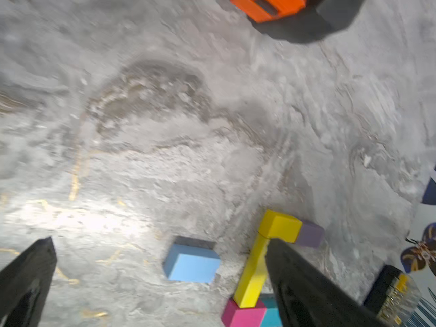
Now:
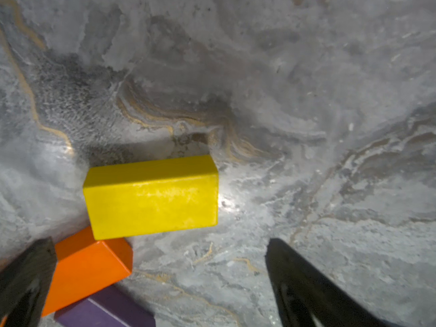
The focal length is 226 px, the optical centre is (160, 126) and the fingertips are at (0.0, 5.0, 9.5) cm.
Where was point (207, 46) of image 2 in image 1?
out of view
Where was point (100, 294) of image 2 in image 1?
out of view
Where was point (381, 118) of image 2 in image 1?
[102, 75]
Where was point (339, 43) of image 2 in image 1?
[51, 26]
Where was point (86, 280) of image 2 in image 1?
out of view
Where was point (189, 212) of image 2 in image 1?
out of view
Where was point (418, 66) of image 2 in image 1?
[110, 41]
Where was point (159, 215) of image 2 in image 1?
out of view
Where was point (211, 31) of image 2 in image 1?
out of view
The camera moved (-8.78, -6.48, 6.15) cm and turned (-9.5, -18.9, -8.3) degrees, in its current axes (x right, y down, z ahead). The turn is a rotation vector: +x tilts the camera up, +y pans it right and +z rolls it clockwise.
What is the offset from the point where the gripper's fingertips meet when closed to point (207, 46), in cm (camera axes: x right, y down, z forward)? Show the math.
In image 1: out of view, so can't triangulate
Depth by eye: about 9.3 cm
Right of the camera: about 2.0 cm
Down from the camera: about -3.1 cm
Offset = (right, down, depth) - fingertips = (2.0, -3.1, 9.3) - (0.0, 5.0, 9.5) = (2.0, -8.1, -0.2) cm
Would closing now pinch that exact spot? no
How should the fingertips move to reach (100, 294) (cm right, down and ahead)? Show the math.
In image 1: out of view, so can't triangulate
Depth by eye: about 13.0 cm
Right of the camera: about -3.4 cm
Down from the camera: about 9.1 cm
Offset = (right, down, depth) - fingertips = (-3.4, 9.1, 13.0) - (0.0, 5.0, 9.5) = (-3.4, 4.1, 3.5) cm
Would closing now pinch that exact spot? no
